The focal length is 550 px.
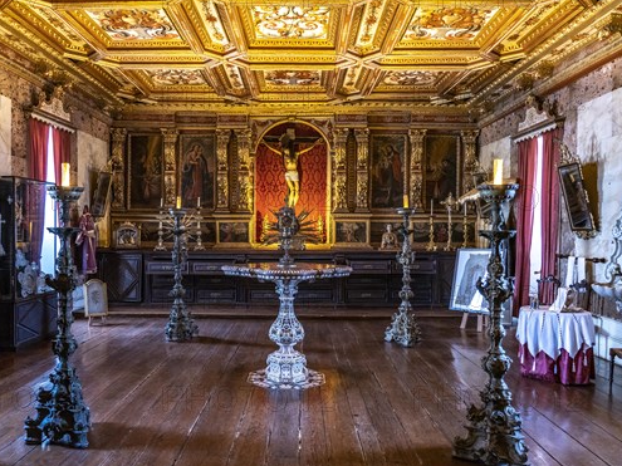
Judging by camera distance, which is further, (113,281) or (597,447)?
(113,281)

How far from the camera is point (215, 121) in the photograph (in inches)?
504

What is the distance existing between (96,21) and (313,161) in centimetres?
655

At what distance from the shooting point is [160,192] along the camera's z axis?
12726 mm

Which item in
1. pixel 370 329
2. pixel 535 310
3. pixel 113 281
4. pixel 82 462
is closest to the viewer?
pixel 82 462

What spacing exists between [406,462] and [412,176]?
952cm

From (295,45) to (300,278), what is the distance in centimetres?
464

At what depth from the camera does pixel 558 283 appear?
762 centimetres

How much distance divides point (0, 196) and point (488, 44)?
7.56m

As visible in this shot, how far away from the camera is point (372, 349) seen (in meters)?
7.89

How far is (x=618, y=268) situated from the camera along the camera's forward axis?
6.86 metres

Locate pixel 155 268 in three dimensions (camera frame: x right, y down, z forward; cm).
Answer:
(-330, 74, 1139)

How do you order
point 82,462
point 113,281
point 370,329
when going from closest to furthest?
point 82,462 < point 370,329 < point 113,281

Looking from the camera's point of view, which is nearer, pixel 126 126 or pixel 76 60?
pixel 76 60

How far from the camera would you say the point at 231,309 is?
11163mm

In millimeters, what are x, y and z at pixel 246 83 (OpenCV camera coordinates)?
(-1298, -3022, 10963)

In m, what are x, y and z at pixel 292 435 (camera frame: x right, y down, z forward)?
(-0.16, 1.65, 4.44)

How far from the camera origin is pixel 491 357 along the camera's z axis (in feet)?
13.7

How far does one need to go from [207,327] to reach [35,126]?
14.5ft

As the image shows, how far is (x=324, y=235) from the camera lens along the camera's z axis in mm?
12897

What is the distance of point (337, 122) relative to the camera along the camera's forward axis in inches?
502

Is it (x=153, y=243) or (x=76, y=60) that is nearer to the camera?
(x=76, y=60)

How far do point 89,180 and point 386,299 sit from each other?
678 cm
